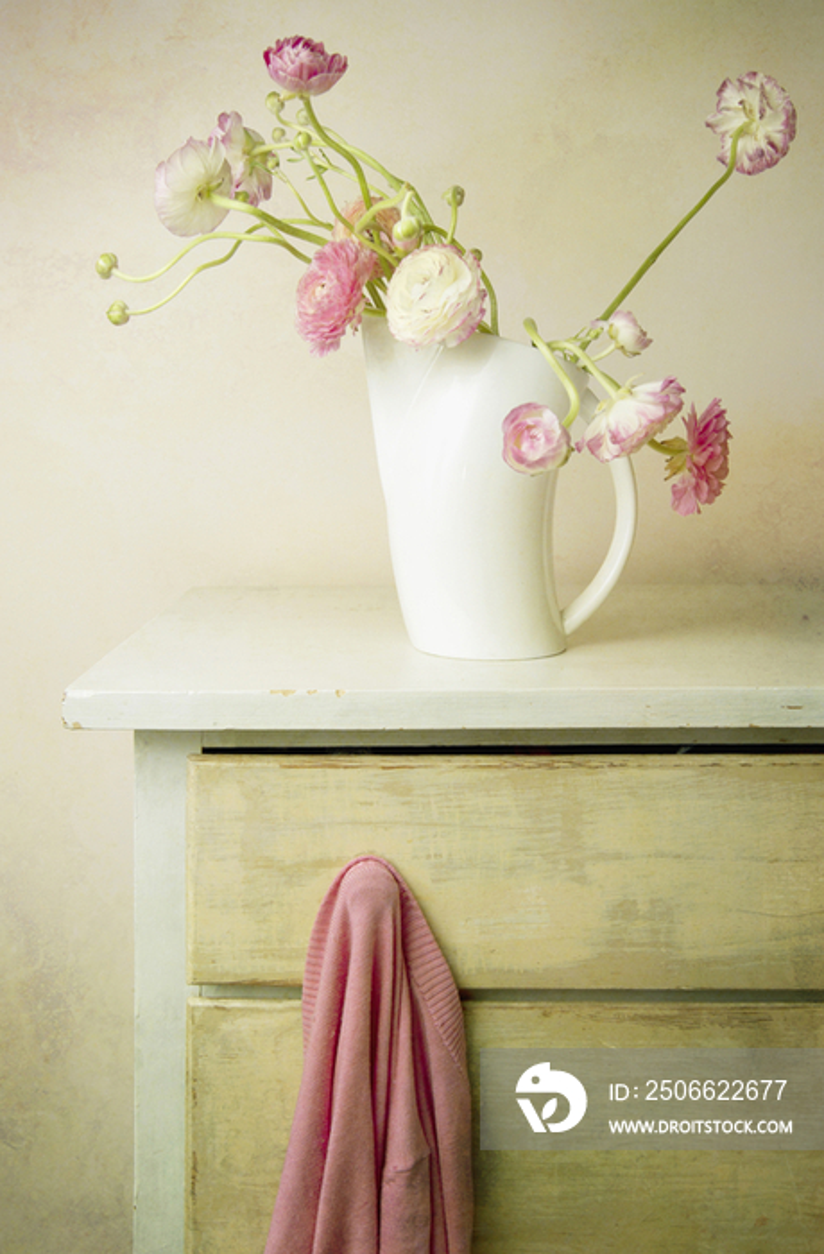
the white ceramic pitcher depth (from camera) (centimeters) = 89.1
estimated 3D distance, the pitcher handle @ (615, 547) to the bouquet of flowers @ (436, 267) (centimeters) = 21.7
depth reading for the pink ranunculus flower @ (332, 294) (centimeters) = 85.2
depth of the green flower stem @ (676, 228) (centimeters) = 92.0
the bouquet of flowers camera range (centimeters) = 82.8
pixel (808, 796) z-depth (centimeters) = 83.3
